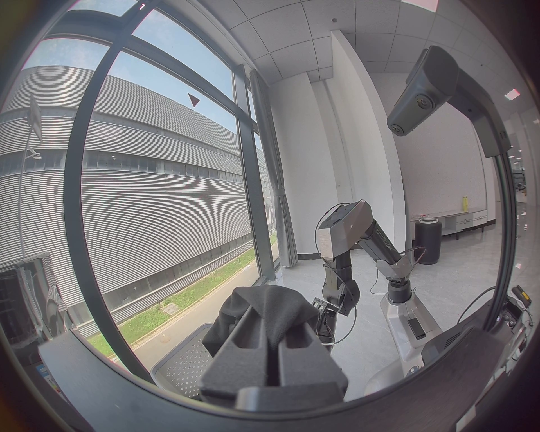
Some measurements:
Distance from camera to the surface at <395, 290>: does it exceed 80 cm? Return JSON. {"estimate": false}
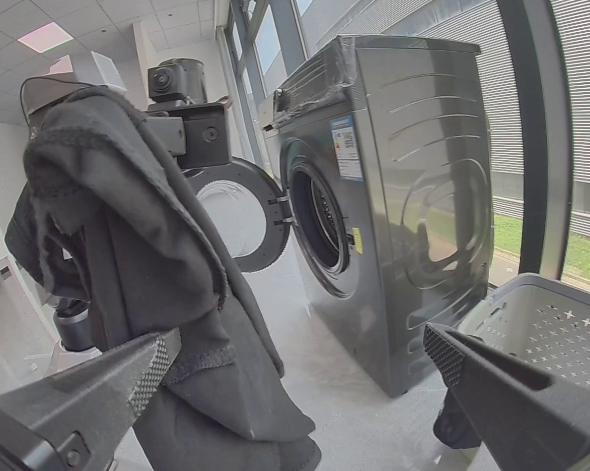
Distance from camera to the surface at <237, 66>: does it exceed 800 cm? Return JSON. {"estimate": false}
